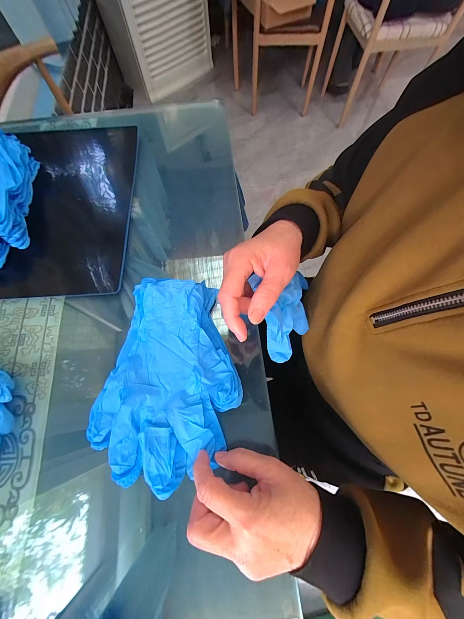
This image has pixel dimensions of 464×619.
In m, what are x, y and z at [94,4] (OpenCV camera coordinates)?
(-0.683, -1.520, 1.167)

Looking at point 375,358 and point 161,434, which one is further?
point 161,434

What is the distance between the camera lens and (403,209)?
0.210m

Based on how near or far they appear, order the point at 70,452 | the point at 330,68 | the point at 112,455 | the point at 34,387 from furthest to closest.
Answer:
the point at 330,68 > the point at 70,452 > the point at 34,387 > the point at 112,455

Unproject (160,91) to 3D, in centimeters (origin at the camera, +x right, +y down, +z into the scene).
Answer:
(-47.5, -145.2, 155.9)

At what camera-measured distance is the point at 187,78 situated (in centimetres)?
165.4

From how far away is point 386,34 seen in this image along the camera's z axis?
1.102 metres

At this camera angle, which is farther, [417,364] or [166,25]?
[166,25]

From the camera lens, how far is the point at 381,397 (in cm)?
21.5

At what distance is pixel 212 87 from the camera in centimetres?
161.6

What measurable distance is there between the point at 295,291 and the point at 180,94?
7.043 ft

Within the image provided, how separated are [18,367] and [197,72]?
2.211 metres

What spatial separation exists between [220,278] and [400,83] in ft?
6.151

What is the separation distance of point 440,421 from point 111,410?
304mm

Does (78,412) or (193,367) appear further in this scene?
(78,412)

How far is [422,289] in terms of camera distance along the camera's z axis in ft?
0.610

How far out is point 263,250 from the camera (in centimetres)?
23.1

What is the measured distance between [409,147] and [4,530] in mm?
559

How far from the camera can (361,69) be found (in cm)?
126.1

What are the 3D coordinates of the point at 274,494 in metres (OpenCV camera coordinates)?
(0.037, 0.162, 0.205)

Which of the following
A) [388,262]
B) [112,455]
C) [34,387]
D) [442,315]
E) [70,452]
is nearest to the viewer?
[442,315]

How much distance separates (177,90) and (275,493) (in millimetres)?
2270

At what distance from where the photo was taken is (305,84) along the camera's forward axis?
153.0 cm
